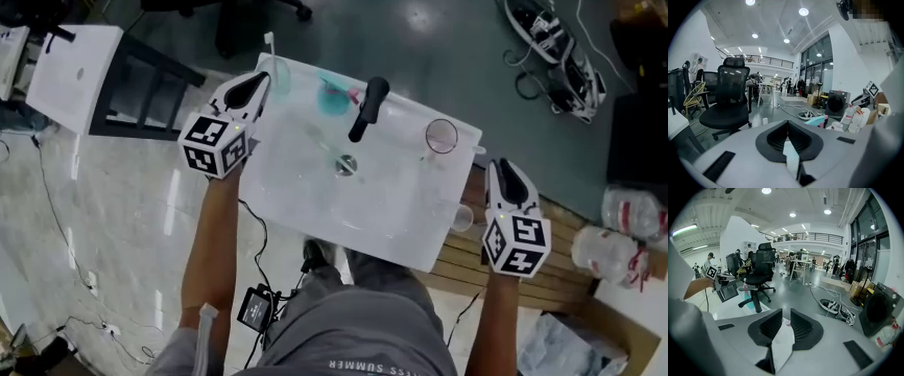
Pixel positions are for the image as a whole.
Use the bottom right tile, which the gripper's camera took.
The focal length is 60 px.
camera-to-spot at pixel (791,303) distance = 105.4 cm
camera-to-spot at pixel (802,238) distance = 451.8 cm
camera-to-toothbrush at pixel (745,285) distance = 27.3 cm
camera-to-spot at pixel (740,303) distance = 23.3 cm
